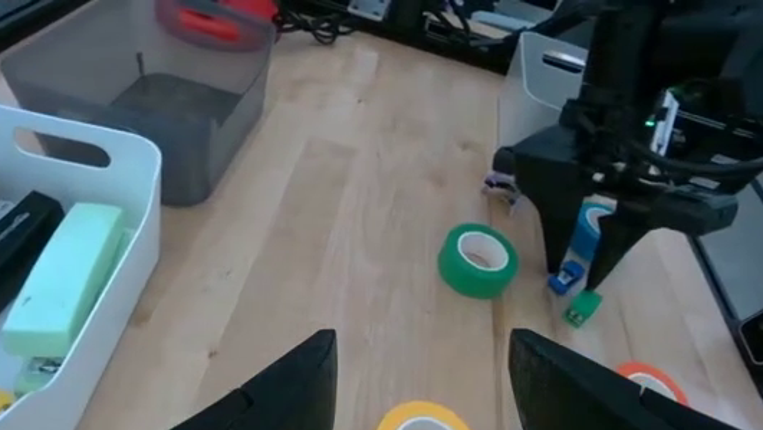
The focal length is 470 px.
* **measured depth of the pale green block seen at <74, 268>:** 0.249 meters
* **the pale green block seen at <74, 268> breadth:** 0.034 meters
